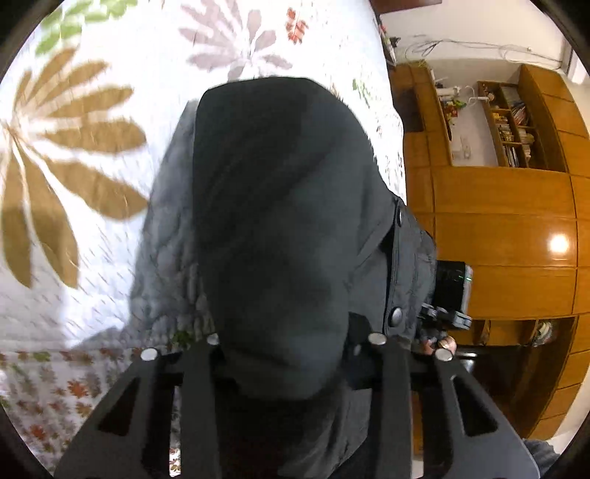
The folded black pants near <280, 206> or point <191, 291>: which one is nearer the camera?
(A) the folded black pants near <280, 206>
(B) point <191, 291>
A

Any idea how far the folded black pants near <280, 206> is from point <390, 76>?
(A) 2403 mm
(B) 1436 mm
A

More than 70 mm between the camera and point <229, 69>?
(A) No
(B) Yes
B

